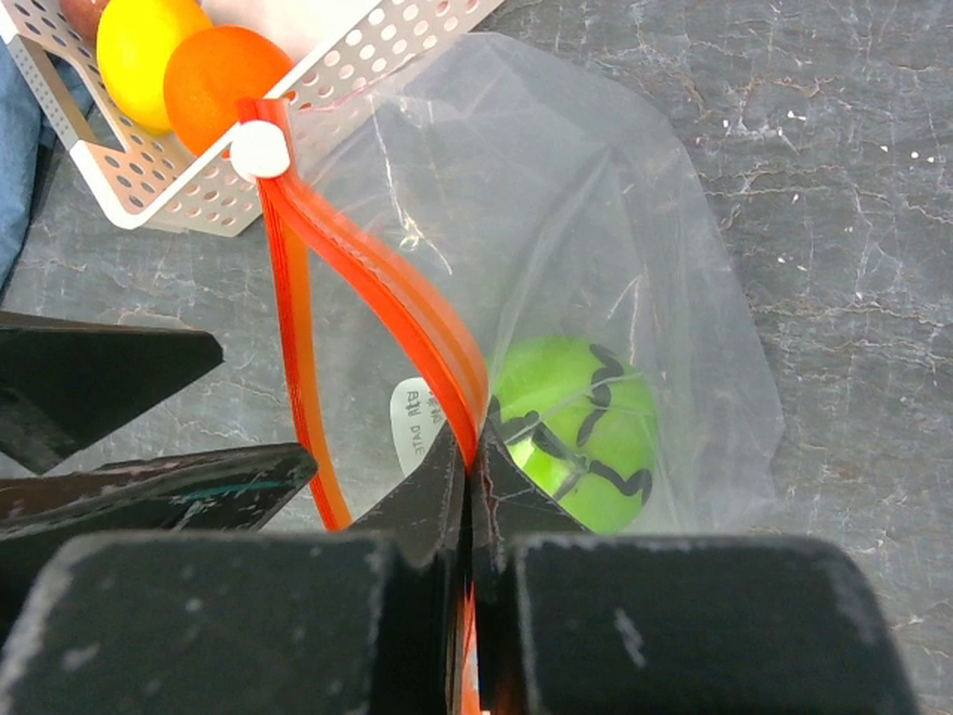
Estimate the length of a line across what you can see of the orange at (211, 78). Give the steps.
Physical size ≈ 6.7 cm
Edges: (170, 119), (258, 34)
Size in pixels = √((258 - 170)² + (119 - 34)²) = 122 px
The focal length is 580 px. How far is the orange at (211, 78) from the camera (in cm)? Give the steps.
Depth = focal length × physical size / size in pixels = 580 × 6.7 / 122 = 31.9 cm
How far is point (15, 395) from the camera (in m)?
0.186
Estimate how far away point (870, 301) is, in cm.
28.8
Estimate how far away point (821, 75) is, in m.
0.293
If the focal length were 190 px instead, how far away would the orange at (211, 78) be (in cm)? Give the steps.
Depth = focal length × physical size / size in pixels = 190 × 6.7 / 122 = 10.4 cm
